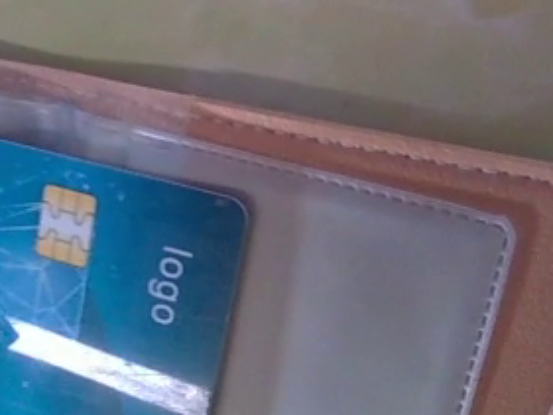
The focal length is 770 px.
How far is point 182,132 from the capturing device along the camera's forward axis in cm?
11.3

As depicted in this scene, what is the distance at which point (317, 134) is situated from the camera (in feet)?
0.358

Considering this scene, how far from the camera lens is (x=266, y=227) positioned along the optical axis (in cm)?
11.2

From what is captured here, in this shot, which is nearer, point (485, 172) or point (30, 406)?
point (485, 172)

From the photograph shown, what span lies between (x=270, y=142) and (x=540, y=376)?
49mm

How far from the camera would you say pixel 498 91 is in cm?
10.4

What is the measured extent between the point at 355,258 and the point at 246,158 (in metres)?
0.021

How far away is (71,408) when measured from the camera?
12.4 cm

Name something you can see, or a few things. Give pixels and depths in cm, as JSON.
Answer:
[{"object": "blue card", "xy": [91, 282], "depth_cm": 11.9}]

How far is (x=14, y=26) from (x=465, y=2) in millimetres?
69

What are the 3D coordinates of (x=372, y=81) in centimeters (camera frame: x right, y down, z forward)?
(1.3, -1.8, 10.7)

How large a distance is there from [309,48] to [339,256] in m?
0.030

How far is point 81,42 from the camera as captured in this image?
116 mm

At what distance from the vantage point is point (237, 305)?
0.115 metres

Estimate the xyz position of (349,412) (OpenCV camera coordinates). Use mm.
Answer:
(10, 30, 115)

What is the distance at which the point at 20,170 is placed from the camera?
118 millimetres
